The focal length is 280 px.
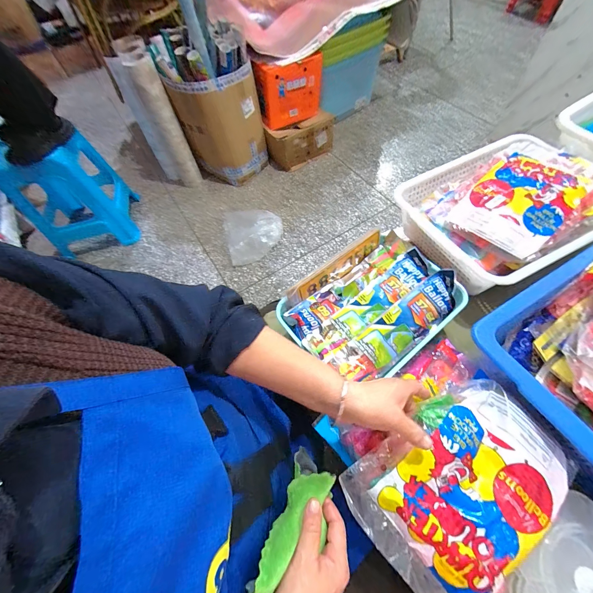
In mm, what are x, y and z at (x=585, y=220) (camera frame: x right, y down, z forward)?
(518, -137, 506)

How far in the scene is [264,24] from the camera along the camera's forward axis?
176.9 centimetres

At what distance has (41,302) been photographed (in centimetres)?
18.9

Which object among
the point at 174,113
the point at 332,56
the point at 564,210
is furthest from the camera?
the point at 332,56

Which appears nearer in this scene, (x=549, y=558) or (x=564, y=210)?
(x=549, y=558)

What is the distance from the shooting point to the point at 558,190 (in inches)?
19.85

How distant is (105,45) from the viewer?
54.73 inches

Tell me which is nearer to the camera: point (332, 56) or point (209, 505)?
point (209, 505)

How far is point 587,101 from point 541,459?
0.808 meters

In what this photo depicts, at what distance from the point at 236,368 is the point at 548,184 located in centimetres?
62.9

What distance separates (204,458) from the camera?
0.226m

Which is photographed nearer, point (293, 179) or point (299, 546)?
point (299, 546)

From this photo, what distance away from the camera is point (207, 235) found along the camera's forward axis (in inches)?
57.44

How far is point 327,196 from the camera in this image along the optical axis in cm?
153.6

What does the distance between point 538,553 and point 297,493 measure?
29.9 centimetres

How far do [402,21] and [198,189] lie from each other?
57.84 inches

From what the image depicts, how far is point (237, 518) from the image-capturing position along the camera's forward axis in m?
0.285

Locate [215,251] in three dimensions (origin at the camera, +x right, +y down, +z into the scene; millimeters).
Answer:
(-399, -220, 1387)

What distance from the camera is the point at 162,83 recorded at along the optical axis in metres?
1.252

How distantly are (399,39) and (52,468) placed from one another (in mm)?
2365

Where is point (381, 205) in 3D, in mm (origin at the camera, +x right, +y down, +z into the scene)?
(440, -471, 1465)

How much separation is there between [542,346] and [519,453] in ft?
0.534

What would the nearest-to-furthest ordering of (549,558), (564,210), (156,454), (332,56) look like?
1. (156,454)
2. (549,558)
3. (564,210)
4. (332,56)
